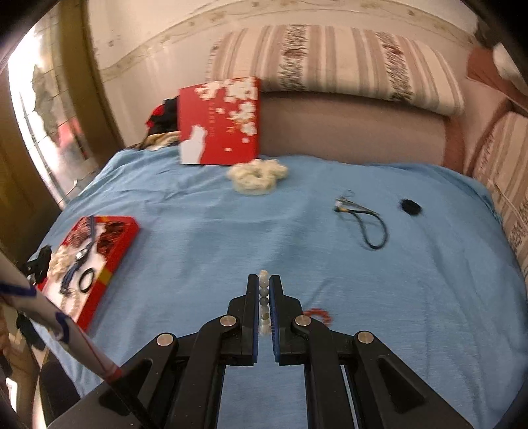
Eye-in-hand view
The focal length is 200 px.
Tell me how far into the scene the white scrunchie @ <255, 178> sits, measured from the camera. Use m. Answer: Approx. 0.408 meters
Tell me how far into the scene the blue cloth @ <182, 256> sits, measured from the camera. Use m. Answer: Approx. 0.313 meters
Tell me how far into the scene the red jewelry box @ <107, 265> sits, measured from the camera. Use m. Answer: Approx. 0.283 meters
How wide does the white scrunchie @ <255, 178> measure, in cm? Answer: Approx. 12.2 centimeters
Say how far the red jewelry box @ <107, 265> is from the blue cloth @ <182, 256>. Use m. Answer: Approx. 0.150 meters
